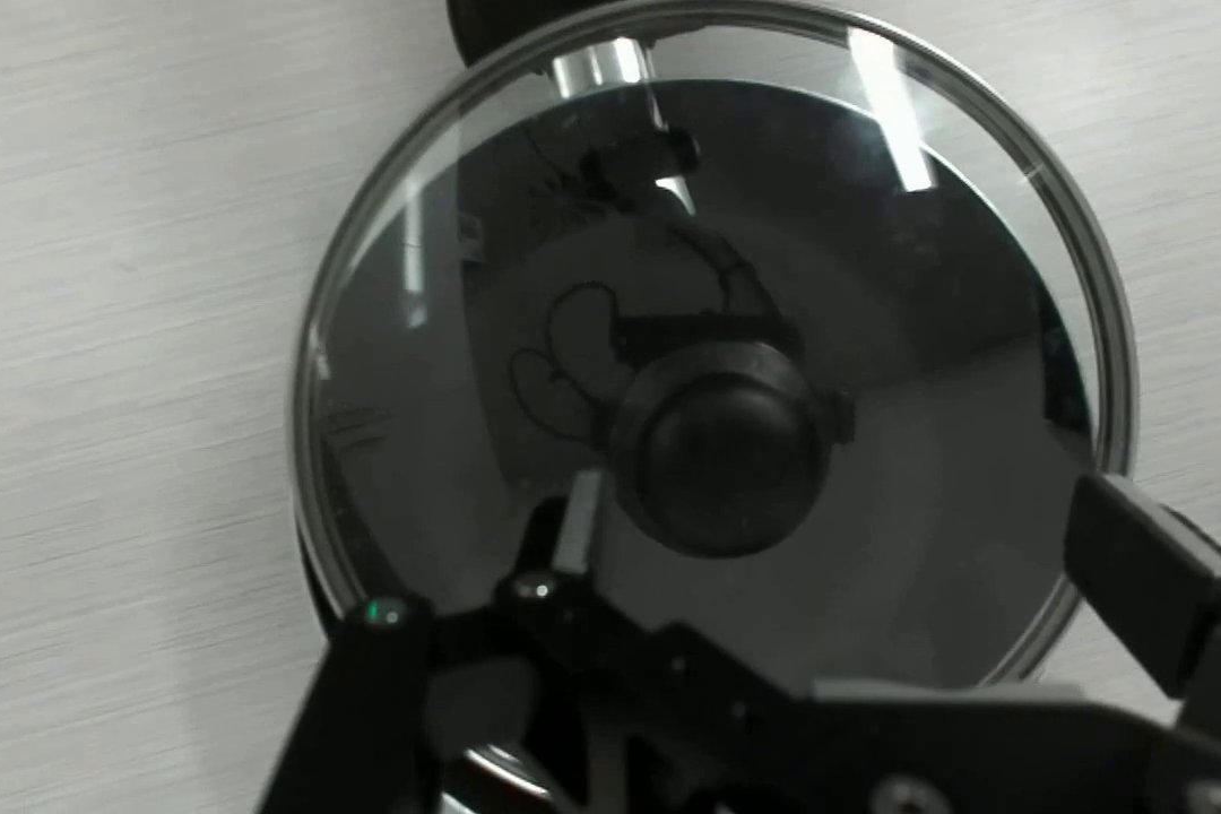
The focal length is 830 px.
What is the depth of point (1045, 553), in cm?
26.2
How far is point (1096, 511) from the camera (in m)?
0.148
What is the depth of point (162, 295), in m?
0.349
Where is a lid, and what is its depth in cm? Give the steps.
Position in the image: (693, 193)
Endpoints: (323, 263), (1135, 407)
Apparent size = √((1135 − 323)² + (407 − 263)²) = 825 px
Physical size ≈ 24.1 cm
Depth = focal length × physical size ÷ apparent size = 830 × 24.1 ÷ 825 = 24.2 cm
